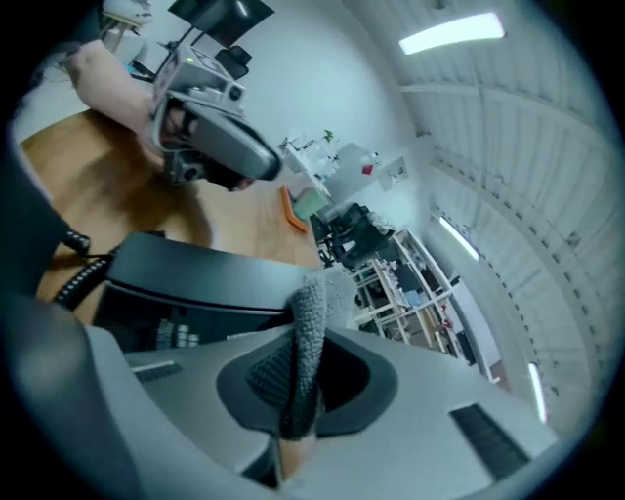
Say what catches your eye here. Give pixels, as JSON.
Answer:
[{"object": "cloth", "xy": [311, 328]}]

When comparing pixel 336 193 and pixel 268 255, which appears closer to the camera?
pixel 268 255

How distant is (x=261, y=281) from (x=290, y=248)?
0.696ft

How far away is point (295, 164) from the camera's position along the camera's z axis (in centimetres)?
126.4

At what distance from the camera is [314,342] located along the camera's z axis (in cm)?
8.3

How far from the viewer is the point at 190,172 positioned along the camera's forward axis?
4.69 inches

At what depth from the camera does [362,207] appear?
2.397 metres

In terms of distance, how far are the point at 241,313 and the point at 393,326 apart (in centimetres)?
330.0

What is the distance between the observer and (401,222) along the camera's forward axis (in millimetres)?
2895

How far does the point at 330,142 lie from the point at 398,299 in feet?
8.119

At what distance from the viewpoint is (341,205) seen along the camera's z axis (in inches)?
94.57

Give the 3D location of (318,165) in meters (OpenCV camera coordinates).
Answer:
(0.054, -0.742, 1.227)

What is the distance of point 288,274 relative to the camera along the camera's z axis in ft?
0.405

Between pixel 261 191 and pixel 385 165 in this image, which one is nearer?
pixel 261 191

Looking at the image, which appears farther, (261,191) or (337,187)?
(337,187)

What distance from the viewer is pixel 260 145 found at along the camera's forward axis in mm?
97

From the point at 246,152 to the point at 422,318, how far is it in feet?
10.751

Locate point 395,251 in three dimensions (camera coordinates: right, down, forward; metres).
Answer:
(1.776, 0.079, 2.907)
